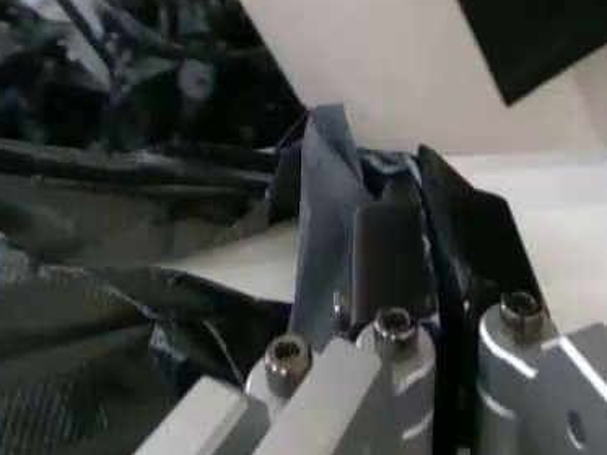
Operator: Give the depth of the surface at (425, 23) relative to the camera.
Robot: 506 mm
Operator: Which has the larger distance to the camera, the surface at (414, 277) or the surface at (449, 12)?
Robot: The surface at (449, 12)
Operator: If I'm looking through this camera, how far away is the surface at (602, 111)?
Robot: 419 mm
